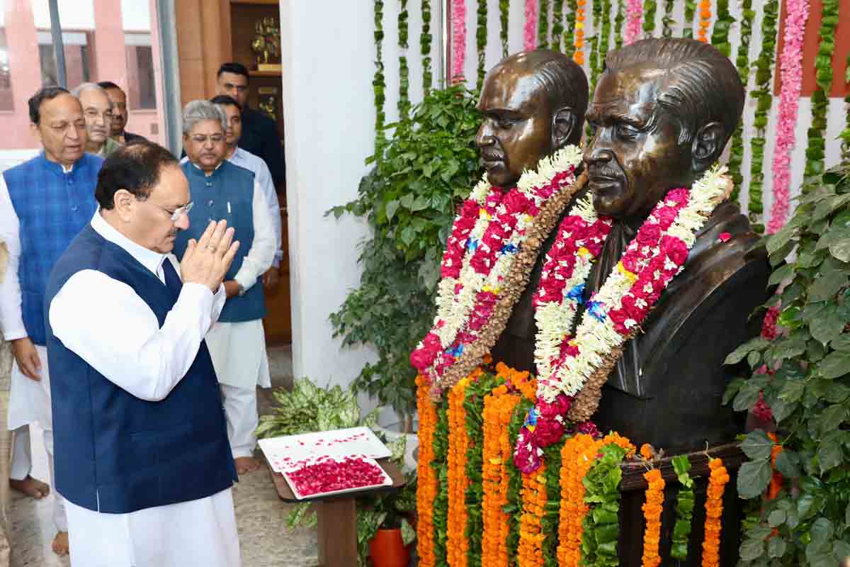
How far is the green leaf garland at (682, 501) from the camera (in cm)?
213.7
